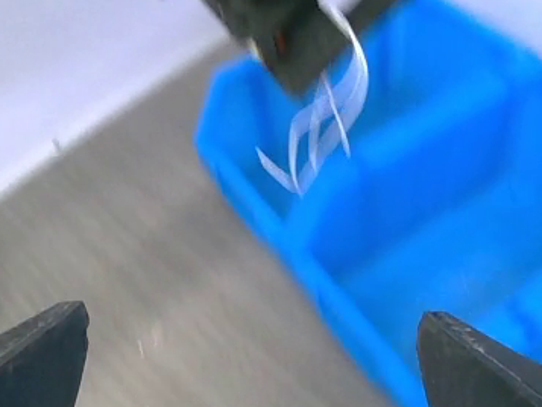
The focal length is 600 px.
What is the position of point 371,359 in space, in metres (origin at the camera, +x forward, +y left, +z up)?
(0.389, -0.066, -0.103)

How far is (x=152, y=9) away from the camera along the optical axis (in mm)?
699

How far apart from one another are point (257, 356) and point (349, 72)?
0.858 ft

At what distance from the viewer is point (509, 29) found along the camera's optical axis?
55.7cm

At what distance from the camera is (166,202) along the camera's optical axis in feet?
1.829

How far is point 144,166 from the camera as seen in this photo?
592 millimetres

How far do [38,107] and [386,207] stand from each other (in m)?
0.413

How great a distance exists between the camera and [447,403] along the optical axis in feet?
0.410

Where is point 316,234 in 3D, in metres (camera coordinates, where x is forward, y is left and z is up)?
(0.419, -0.032, -0.022)

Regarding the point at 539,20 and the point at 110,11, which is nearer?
the point at 539,20

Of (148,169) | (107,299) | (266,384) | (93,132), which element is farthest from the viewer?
(93,132)

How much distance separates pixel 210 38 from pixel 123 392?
48.8 cm

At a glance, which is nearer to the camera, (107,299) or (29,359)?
(29,359)

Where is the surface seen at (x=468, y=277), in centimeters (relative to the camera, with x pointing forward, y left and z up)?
(46.5, -15.4, -5.8)

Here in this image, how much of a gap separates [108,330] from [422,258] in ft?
0.860

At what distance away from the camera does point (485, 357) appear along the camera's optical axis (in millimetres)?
107

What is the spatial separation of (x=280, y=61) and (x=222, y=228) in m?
0.202

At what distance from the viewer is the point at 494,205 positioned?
1.653 feet

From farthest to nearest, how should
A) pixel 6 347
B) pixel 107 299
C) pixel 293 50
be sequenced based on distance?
pixel 107 299, pixel 293 50, pixel 6 347

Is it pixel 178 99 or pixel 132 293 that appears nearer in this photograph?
pixel 132 293

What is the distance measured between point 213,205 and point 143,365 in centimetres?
16.2

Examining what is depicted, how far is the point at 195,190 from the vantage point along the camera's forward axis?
563 mm

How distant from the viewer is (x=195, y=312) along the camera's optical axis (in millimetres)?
478
